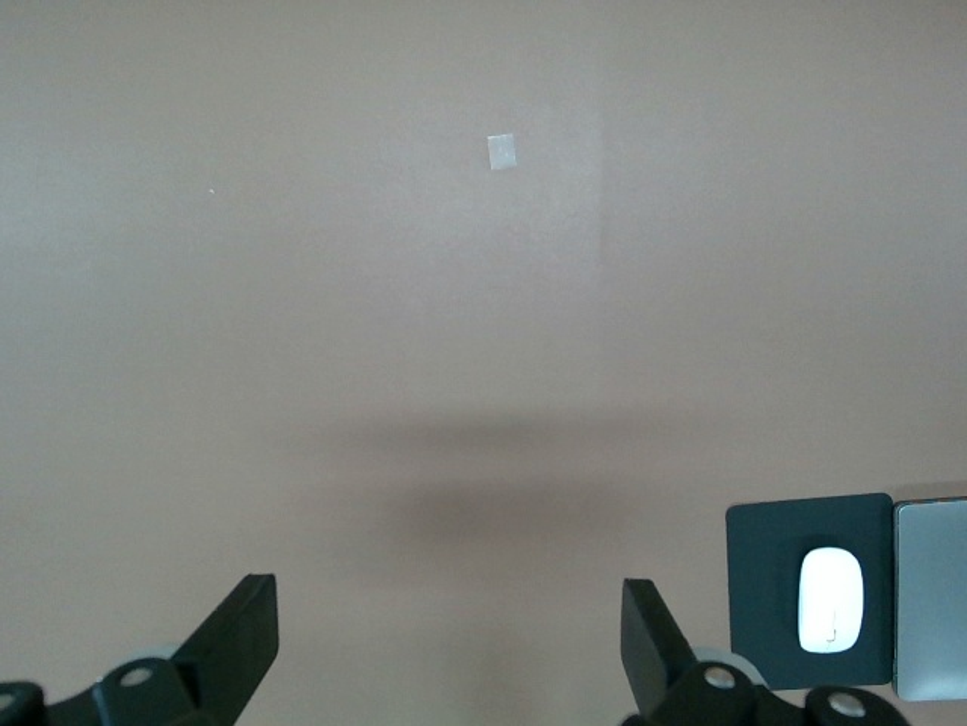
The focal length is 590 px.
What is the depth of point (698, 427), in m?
0.57
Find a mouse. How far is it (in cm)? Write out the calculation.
Pixel: (831, 575)
Edges: (800, 599), (863, 599)
Size in pixels = 863 − 800 = 63 px
Actual size ≈ 6.1 cm
Depth = focal length × actual size ÷ size in pixels = 590 × 6.1 ÷ 63 = 57.1 cm
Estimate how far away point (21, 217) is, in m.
0.57
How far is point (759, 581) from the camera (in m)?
0.59
